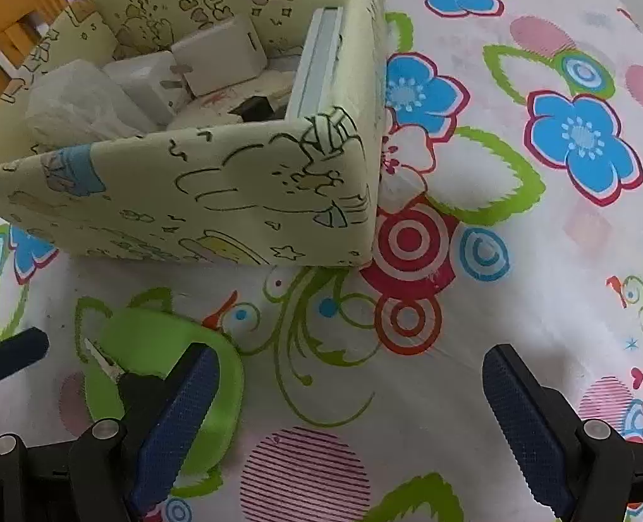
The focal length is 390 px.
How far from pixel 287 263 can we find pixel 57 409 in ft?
0.554

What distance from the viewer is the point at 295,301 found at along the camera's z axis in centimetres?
18.0

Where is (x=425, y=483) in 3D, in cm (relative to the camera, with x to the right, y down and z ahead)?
(4.2, 9.4, 14.0)

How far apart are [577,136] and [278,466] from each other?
0.774 feet

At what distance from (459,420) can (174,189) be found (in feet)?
0.462

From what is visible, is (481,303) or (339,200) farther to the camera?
(481,303)

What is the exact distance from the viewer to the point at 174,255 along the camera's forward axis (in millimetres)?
179

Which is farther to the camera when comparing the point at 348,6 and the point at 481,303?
the point at 481,303

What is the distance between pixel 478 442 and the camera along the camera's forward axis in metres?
0.142

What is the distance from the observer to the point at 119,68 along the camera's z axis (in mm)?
197

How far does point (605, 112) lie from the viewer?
186 millimetres

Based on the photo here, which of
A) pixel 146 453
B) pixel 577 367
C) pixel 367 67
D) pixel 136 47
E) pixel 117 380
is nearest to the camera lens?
pixel 146 453

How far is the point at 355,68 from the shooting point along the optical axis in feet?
0.324

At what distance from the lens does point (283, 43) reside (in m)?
0.216

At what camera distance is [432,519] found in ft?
0.436

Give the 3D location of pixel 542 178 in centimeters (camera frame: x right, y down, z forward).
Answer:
(11.6, -4.3, 17.8)

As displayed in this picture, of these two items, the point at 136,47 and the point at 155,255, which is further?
the point at 136,47

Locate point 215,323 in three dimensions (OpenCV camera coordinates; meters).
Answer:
(-0.051, 0.030, 0.182)

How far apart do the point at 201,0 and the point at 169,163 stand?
0.157 meters

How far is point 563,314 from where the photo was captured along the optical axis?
15.2 centimetres

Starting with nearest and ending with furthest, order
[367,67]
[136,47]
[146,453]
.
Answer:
[146,453], [367,67], [136,47]

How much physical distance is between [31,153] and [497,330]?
0.845 feet

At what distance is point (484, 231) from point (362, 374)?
0.088m
